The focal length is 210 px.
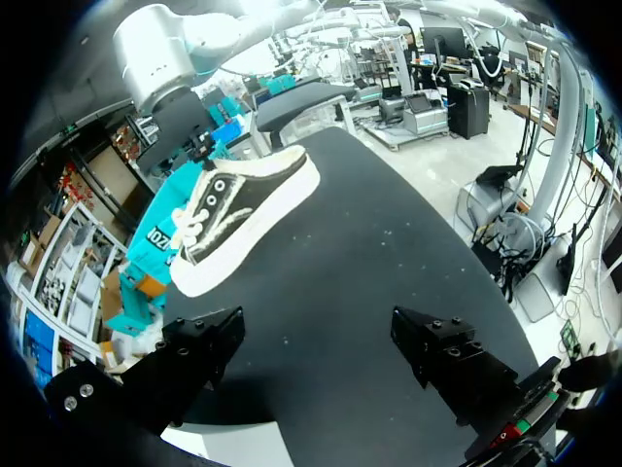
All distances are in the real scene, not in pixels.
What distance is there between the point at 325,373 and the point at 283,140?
53.88 inches

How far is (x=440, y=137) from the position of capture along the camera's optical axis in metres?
1.63

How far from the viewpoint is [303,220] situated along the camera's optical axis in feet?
1.40

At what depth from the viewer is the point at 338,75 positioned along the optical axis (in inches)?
136.39

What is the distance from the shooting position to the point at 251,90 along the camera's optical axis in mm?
4061

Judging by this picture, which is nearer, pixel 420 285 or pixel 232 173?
pixel 232 173

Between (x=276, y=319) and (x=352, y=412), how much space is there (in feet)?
0.61

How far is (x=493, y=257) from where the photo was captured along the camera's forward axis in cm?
75.0

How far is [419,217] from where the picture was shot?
1.087ft

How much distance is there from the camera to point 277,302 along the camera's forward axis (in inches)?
12.91

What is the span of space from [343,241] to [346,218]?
0.05 m

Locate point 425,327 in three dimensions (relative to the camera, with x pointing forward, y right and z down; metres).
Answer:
(0.071, 0.045, 0.036)

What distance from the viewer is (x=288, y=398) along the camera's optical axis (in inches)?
8.80

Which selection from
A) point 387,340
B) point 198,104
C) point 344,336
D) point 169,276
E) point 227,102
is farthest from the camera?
point 227,102

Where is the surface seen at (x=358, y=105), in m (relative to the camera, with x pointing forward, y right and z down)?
(2.638, 0.624, -2.062)

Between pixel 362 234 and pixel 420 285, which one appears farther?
pixel 362 234

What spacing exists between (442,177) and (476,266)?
1376 millimetres

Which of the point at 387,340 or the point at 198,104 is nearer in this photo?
the point at 198,104

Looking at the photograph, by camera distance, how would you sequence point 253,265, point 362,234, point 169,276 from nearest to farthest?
point 362,234
point 253,265
point 169,276

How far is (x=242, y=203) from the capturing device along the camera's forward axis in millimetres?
209

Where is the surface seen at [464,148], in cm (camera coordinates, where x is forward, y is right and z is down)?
(142.8, 137.6, -85.7)

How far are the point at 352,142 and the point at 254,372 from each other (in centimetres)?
62.1

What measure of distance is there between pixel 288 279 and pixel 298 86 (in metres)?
2.66
